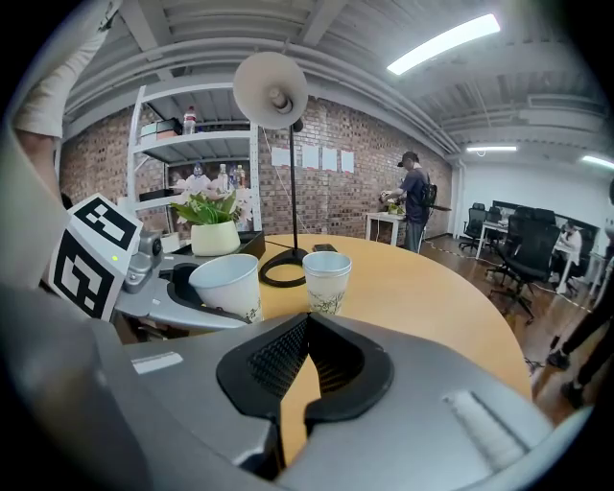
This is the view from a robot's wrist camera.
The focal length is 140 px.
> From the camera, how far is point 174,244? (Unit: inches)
34.7 in
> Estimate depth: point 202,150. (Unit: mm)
944 mm
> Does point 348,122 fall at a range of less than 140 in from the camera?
Yes
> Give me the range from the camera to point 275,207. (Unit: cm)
162.7 cm
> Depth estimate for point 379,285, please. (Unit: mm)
309 mm
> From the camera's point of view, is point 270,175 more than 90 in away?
No
